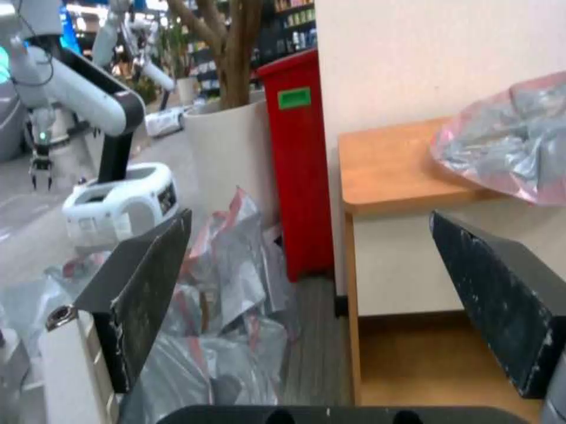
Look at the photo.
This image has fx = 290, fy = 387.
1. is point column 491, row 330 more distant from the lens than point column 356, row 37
no
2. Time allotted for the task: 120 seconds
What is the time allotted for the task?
The time allotted for the task is 120 seconds.
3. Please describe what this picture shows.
The picture shows a view between two dark gripper fingers of a wooden cabinet with a plastic bag on top, a tall red container, a potted tree, more plastic bags on the floor, and robotic equipment on the left.
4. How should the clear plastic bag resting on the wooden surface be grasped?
Gently, by a gathered fold
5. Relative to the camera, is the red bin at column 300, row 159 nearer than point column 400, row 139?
no
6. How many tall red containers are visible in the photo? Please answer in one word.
One
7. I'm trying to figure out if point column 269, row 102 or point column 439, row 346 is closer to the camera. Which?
point column 439, row 346
